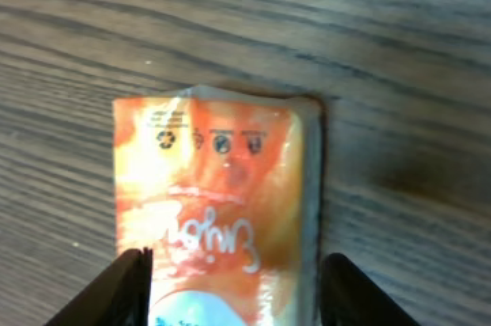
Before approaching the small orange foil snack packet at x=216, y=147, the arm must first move 1 cm left and 2 cm up.
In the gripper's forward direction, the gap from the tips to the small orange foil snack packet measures 2 cm.
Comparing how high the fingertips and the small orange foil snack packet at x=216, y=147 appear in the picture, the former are lower.
